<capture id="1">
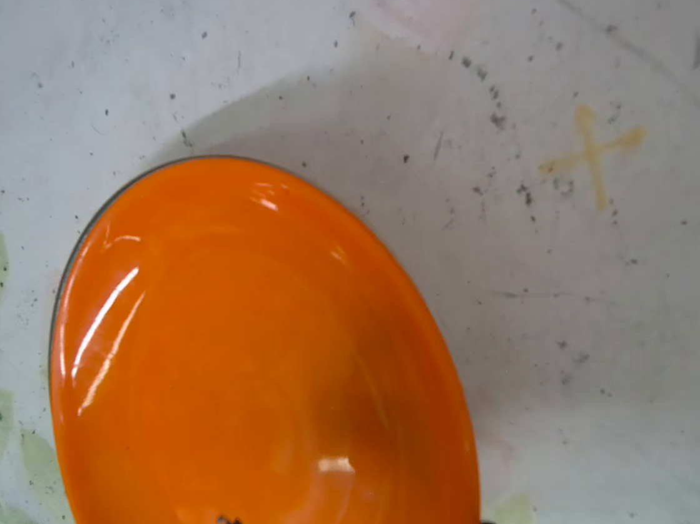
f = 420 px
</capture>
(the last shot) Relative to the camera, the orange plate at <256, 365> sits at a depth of 143 millimeters.
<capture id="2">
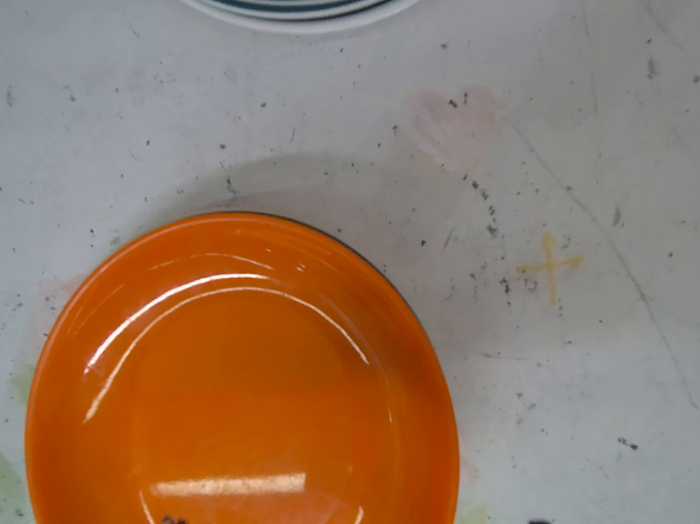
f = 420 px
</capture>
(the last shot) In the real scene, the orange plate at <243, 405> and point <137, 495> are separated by 56 millimeters, point to point.
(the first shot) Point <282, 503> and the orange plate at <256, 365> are 47 millimeters apart.
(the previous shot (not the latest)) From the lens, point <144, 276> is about 152 millimeters away.
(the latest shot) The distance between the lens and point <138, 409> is 163 millimeters.
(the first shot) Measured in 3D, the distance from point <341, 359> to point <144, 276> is 78 millimeters.
